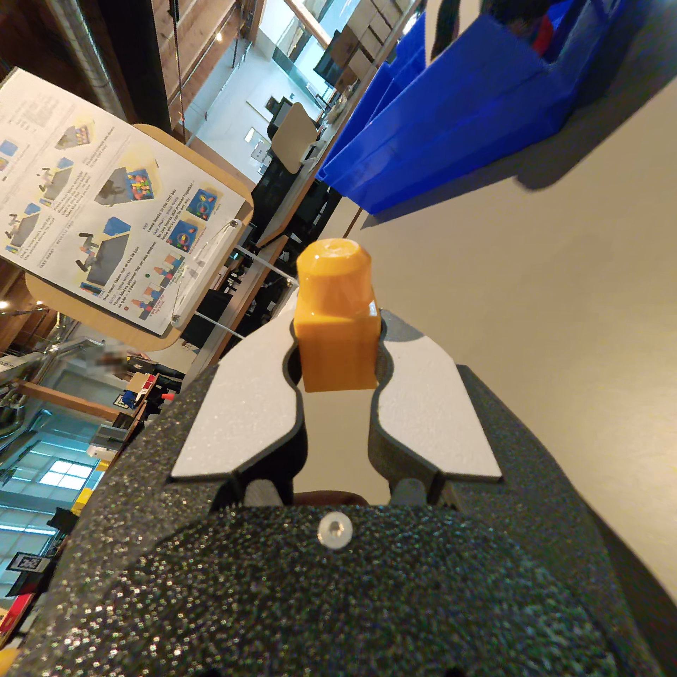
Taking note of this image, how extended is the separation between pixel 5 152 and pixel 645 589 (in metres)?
0.820

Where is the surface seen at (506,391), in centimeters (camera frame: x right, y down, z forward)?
(9.2, 2.9, 15.5)

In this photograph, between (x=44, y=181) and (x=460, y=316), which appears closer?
(x=460, y=316)

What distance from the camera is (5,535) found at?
15.669 feet

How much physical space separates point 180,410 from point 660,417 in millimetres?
167

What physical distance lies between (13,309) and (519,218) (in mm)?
6896

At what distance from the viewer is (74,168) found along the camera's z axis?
1.496 ft

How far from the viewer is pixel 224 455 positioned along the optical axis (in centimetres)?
6.6

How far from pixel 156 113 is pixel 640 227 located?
217.88 inches

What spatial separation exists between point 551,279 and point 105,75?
4.484m

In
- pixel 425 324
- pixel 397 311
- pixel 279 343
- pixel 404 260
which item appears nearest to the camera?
pixel 279 343

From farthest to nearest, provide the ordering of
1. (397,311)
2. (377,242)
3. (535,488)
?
(377,242), (397,311), (535,488)

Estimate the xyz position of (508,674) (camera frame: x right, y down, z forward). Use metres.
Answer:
(0.022, 0.043, 0.037)

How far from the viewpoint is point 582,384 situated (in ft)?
0.427

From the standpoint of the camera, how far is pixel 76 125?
46.2cm

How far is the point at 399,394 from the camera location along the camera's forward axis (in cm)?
8.4

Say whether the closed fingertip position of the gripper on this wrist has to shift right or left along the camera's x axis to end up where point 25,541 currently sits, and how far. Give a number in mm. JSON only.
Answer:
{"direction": "left", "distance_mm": 5325}

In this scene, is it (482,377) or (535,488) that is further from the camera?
(482,377)

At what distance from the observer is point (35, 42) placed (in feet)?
9.156

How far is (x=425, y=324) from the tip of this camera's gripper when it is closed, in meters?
0.114

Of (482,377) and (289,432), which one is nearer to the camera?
(289,432)

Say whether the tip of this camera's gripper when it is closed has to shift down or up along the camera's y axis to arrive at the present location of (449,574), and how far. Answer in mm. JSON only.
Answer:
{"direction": "down", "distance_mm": 47}

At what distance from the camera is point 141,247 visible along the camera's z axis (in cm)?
47.2

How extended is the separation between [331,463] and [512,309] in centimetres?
18.0

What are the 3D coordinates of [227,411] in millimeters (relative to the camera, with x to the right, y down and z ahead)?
(-30, 20, 77)

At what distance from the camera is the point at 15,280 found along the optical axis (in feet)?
14.013

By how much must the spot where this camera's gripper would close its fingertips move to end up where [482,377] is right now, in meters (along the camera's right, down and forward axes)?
(0.086, 0.033, 0.026)
